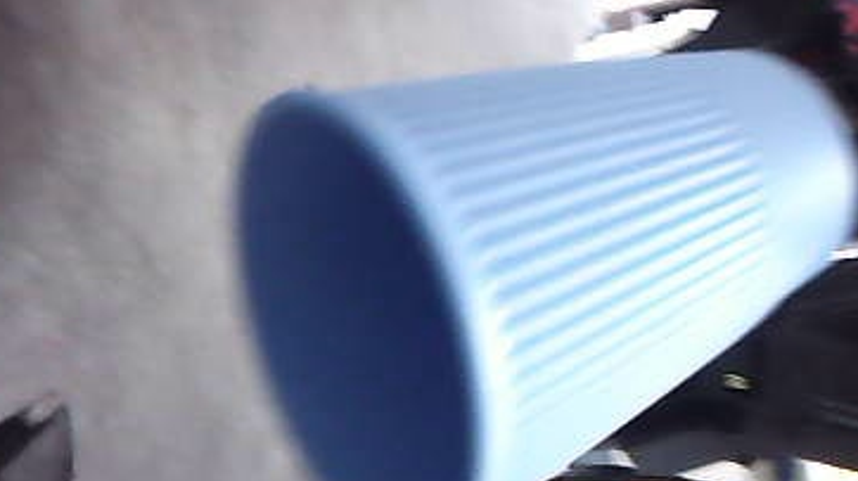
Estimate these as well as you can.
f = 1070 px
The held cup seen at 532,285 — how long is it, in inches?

4.1 inches or so.

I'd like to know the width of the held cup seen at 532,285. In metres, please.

Approximately 0.062 metres.

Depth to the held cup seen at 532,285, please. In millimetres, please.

The held cup seen at 532,285 sits about 141 millimetres away.

